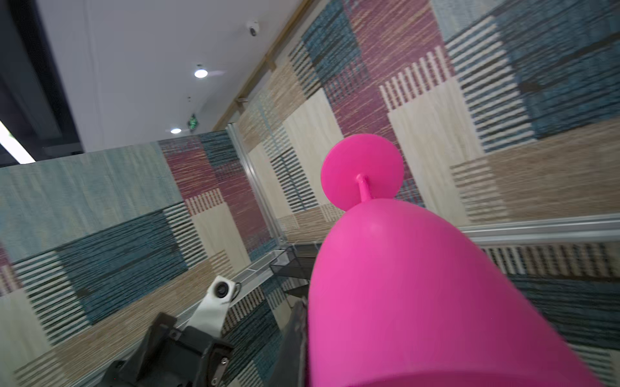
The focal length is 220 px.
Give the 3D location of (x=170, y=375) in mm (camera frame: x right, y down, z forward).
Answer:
(-161, 205, 257)

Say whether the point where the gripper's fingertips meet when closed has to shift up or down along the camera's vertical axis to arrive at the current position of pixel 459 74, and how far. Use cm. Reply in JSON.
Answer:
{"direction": "up", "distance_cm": 25.2}

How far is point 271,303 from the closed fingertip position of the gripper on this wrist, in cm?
91.6

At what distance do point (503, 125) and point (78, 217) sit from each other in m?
1.024

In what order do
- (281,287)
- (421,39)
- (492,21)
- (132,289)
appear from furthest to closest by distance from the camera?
1. (281,287)
2. (132,289)
3. (421,39)
4. (492,21)

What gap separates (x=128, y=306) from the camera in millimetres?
634

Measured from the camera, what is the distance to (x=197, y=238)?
0.787 metres

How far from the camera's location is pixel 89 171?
63.7cm

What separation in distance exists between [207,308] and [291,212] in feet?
1.940

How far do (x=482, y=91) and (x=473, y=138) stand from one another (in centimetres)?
8.0

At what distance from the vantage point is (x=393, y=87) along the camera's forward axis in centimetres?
47.8

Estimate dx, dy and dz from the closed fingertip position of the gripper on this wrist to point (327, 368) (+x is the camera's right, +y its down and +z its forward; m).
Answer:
(0.007, -0.007, -0.038)

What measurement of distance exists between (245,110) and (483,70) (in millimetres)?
734

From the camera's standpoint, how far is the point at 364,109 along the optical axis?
21.23 inches

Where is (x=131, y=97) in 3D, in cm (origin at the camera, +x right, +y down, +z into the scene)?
(-180.3, -90.5, 223.7)

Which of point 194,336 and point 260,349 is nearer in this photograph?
point 194,336

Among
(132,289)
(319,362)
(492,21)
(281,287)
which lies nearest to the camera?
(319,362)

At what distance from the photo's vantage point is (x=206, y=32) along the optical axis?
6.159 ft

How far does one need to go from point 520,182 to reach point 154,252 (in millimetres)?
955

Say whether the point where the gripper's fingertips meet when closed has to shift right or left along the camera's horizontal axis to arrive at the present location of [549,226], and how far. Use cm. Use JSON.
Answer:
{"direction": "right", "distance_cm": 38.4}

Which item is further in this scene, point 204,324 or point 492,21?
point 492,21

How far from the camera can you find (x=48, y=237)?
1.848 ft

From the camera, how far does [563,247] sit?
1.311 feet

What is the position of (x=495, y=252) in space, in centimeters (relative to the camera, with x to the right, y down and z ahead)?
(41.1, 12.5, 47.4)

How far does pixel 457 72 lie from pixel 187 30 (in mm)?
2134

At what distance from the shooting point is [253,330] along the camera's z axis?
84.3 cm

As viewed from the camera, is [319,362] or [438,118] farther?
[438,118]
